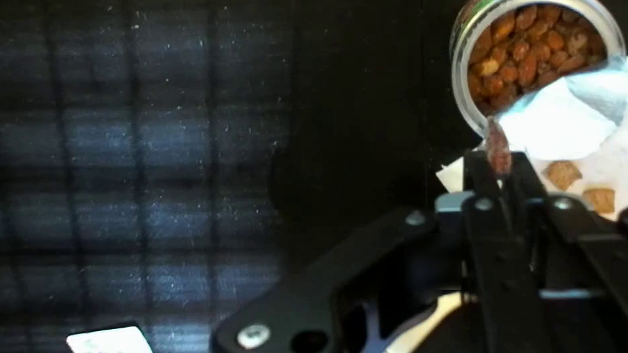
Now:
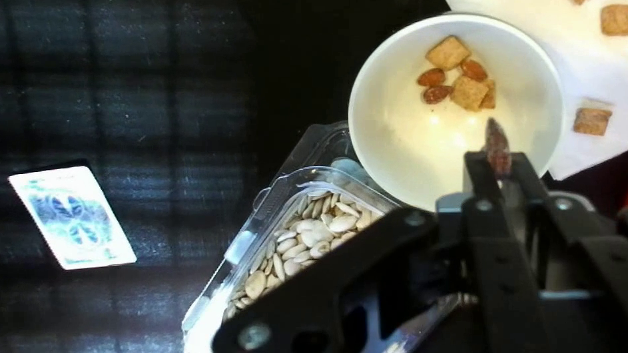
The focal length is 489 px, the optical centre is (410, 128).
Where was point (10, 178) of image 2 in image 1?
[68, 338]
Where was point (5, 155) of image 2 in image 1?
[64, 320]
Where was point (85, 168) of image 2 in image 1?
[135, 327]
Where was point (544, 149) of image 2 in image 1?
hidden
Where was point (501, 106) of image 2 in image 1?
hidden
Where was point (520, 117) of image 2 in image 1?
hidden
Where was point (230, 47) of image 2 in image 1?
[263, 229]
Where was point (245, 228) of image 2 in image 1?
out of view
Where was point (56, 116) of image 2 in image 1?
[110, 288]
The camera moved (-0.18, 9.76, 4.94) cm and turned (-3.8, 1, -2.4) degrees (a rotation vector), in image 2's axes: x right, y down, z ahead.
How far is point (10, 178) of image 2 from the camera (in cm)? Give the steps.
In image 1: (68, 338)
Lens distortion: small
Without the rotation = (68, 338) rotated by (3.8, -1, 2.4) degrees = (56, 289)
Parallax in y = 289 - 178 = 111 px
Pixels from centre = 289 - 128 = 161 px
Depth = (focal length * move down - pixels from centre * move ahead) / parallax = (489 * 9.76 - 161 * 4.94) / 111 = (4772.64 - 795.34) / 111 = 3977.3 / 111 = 35.8 cm
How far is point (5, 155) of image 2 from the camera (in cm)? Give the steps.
In image 1: (64, 320)
Lens distortion: small
Without the rotation = (64, 320) rotated by (3.8, -1, 2.4) degrees = (52, 271)
Parallax in y = 271 - 155 = 116 px
Pixels from centre = 271 - 128 = 143 px
Depth = (focal length * move down - pixels from centre * move ahead) / parallax = (489 * 9.76 - 143 * 4.94) / 116 = (4772.64 - 706.42) / 116 = 4066.22 / 116 = 35.1 cm
